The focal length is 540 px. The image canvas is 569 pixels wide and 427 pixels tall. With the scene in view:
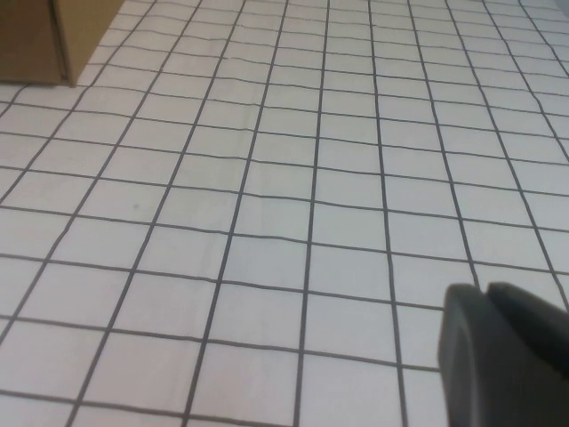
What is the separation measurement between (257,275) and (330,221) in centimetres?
6.6

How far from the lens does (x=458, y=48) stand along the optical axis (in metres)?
0.54

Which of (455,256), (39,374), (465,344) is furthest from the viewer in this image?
(455,256)

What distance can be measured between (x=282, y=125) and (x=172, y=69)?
0.13 meters

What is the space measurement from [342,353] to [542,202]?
19.3cm

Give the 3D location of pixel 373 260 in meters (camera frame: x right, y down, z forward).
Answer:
(0.056, 0.023, 0.311)

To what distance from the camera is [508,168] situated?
0.39 m

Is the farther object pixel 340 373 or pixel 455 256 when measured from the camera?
pixel 455 256

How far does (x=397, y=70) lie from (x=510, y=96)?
100 mm

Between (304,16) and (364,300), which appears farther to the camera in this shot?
(304,16)

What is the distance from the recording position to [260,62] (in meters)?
0.49

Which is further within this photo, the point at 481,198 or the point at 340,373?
the point at 481,198

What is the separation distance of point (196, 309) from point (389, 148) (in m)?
0.20

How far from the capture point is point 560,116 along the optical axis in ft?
1.48

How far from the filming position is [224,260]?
304mm

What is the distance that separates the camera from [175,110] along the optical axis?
0.42 metres

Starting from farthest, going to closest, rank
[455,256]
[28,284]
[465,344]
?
[455,256] → [28,284] → [465,344]

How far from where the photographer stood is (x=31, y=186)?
13.55 inches

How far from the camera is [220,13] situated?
0.57m

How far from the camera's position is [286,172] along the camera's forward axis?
0.37 m

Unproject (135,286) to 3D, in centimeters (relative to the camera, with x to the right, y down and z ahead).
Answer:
(-7.5, 3.6, 28.6)

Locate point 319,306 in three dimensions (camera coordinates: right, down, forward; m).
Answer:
(0.022, 0.046, 0.283)

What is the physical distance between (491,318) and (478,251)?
0.24 metres
